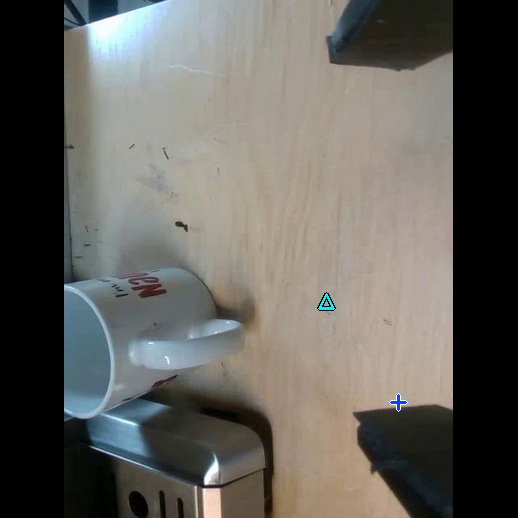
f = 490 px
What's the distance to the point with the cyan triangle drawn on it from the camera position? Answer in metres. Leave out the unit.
0.31

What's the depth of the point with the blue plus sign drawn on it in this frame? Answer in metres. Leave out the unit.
0.29

